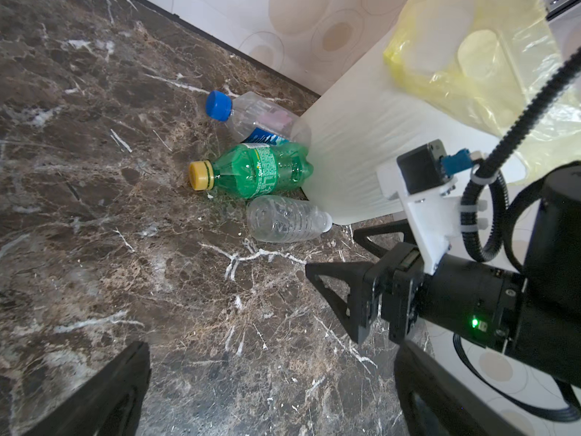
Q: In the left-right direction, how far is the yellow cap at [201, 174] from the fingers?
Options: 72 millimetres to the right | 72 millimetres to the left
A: 72 millimetres to the left
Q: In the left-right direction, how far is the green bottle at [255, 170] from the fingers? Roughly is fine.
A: 15 millimetres to the left.
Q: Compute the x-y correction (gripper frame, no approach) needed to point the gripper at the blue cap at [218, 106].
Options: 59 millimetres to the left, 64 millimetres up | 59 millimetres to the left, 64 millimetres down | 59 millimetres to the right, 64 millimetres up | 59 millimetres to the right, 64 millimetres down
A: 59 millimetres to the left, 64 millimetres up
